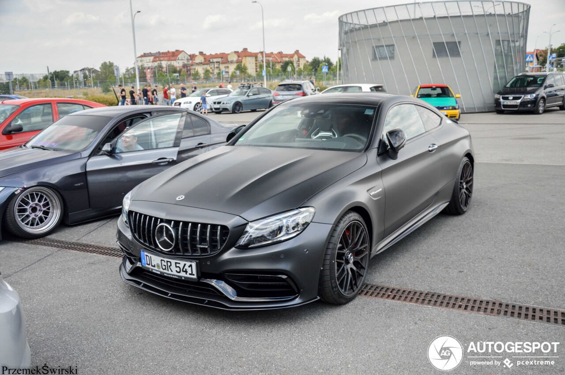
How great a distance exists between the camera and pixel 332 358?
2980mm

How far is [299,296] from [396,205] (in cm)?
146

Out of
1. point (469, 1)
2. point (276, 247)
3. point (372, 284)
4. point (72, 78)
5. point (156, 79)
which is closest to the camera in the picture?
point (276, 247)

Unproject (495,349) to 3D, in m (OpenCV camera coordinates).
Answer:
(1.33, 1.01, 3.04)

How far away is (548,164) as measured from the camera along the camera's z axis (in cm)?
935

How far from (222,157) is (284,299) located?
1.67m

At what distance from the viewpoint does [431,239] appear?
5207mm

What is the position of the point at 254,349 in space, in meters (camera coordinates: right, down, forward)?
(-0.18, 1.04, 3.12)

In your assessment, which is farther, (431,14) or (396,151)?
(431,14)

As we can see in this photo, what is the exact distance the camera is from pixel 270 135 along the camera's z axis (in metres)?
4.96

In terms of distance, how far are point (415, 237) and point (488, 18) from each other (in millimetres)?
25474

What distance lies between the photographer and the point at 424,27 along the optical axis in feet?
90.0

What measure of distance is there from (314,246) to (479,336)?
1232 mm

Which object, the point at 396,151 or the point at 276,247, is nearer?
the point at 276,247

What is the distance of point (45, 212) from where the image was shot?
19.0ft

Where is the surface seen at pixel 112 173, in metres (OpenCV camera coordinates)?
(-2.15, -0.17, 6.13)

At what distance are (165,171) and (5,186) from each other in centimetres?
220

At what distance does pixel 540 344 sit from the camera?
10.0ft

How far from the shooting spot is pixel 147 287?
365cm

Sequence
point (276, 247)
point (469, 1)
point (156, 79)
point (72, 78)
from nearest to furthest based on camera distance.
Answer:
1. point (276, 247)
2. point (469, 1)
3. point (72, 78)
4. point (156, 79)

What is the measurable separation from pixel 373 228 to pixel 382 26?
27.2m

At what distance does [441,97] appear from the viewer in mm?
18875

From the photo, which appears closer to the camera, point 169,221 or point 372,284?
point 169,221
